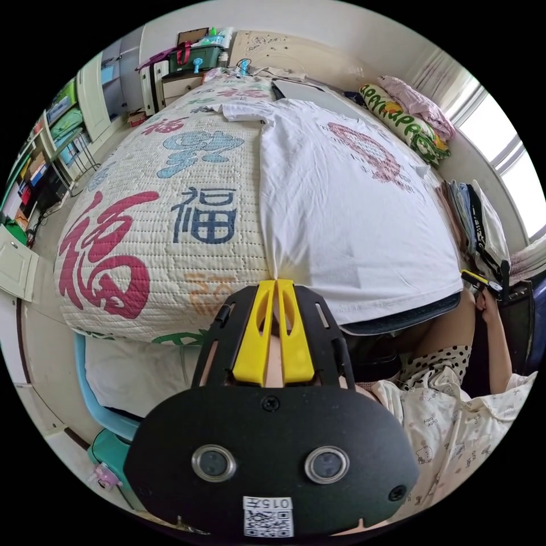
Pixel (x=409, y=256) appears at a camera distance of 10.3 inches.
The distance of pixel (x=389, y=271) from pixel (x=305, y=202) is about 7.4 inches.
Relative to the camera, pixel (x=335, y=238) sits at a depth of 9.0 inches.
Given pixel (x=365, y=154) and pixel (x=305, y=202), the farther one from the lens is pixel (x=365, y=154).
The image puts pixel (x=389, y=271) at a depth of 9.3 inches.
